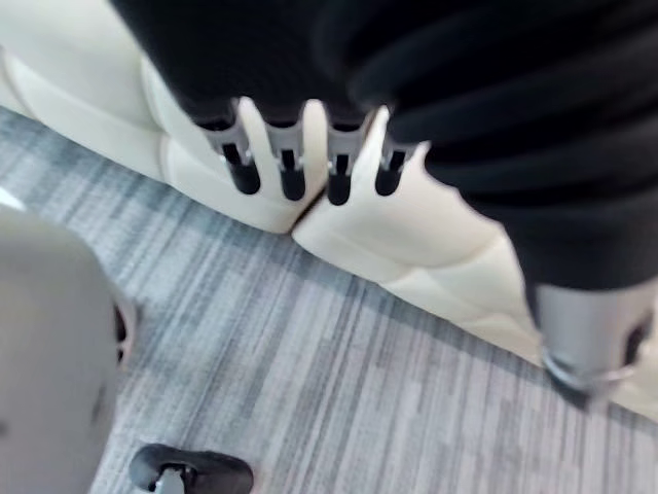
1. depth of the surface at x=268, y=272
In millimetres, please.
665 millimetres.
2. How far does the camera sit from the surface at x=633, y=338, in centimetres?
14.9 centimetres.
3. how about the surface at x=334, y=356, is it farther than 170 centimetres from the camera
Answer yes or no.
No.
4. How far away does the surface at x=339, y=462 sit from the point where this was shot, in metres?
0.631 metres.
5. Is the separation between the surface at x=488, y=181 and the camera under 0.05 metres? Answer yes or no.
No.
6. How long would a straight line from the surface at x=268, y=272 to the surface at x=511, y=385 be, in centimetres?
71.0 centimetres.
